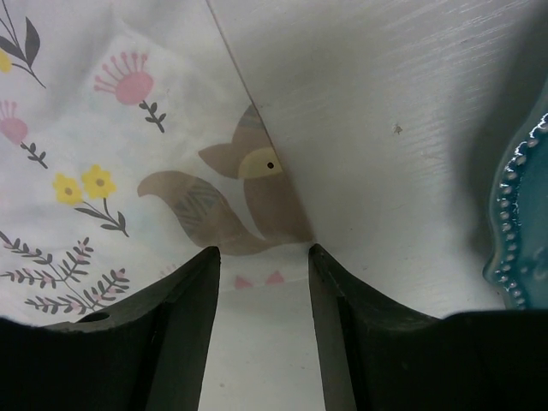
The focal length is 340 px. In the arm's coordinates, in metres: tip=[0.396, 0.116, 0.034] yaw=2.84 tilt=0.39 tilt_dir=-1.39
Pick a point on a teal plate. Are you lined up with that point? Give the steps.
Teal plate: at (516, 267)
Spot straight below the gripper: (264, 249)
Error right in the picture ≈ 0.090 m
Error up in the picture ≈ 0.017 m (measured parallel to the ground, though from here the point appears below the landing spot)
Picture right, in the arm's axes = (cos(yaw), sin(yaw)) = (cos(2.84), sin(2.84)) = (-0.955, 0.297)
Picture up, in the arm's axes = (-sin(yaw), cos(yaw)) = (-0.297, -0.955)
Move = error right * picture right + error up * picture up = 0.090 * (-0.955, 0.297) + 0.017 * (-0.297, -0.955) = (-0.091, 0.010) m
Goal = tip + move = (0.396, 0.116) + (-0.091, 0.010) = (0.305, 0.126) m
Distance to move = sqrt((-0.091)^2 + 0.010^2) = 0.092 m
Lined up (within 0.02 m)? 0.092 >= 0.02, so no
